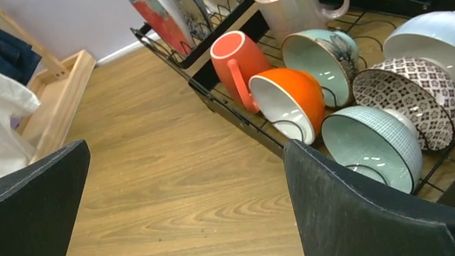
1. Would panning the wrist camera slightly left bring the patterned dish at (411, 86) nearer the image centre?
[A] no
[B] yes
A
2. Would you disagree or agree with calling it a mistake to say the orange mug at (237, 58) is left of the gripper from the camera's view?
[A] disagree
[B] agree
B
